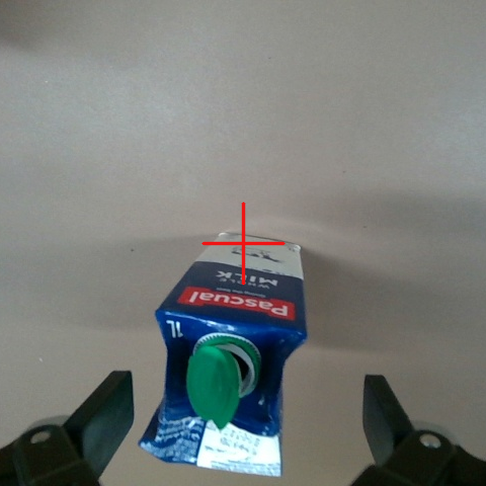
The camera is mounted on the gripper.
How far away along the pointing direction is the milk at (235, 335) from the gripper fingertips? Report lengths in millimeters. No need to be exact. About 10 mm along the axis.
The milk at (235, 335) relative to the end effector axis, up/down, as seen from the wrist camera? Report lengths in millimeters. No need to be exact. Roughly 23 mm up.
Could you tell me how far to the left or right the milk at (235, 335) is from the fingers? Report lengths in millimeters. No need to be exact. Best guess: 6 mm to the left.
